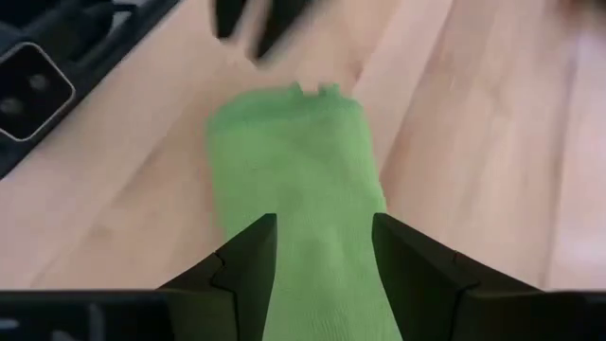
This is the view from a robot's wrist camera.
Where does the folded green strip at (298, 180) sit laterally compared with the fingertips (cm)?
Estimate: 1.1 centimetres to the left.
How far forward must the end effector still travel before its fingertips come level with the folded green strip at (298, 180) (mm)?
That'd be 81 millimetres.
